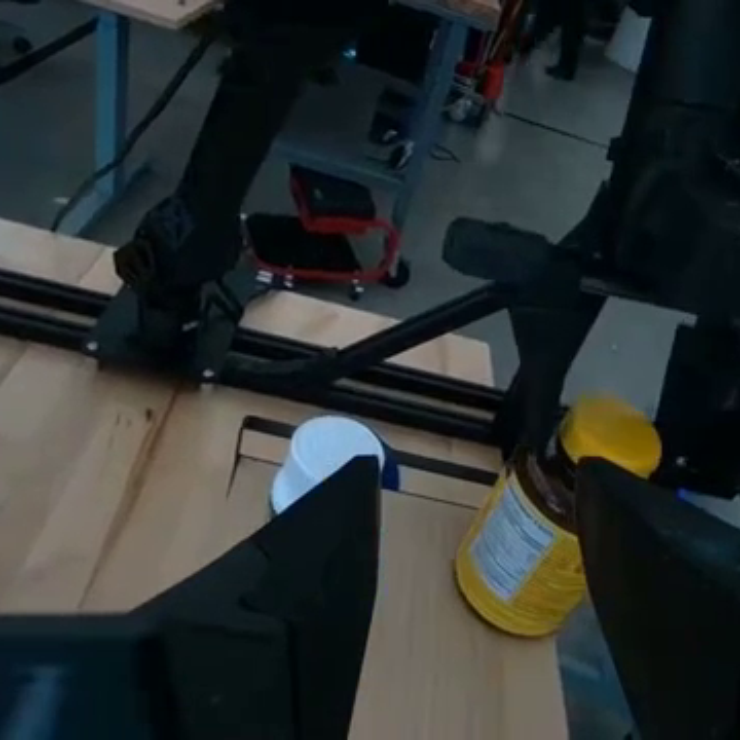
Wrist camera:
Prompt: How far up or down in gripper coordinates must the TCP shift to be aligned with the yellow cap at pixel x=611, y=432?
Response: Down by 7.4cm.

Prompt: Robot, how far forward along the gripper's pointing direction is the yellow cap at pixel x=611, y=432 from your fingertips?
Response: 18.5cm.

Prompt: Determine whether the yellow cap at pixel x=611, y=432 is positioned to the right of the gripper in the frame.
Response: Yes.

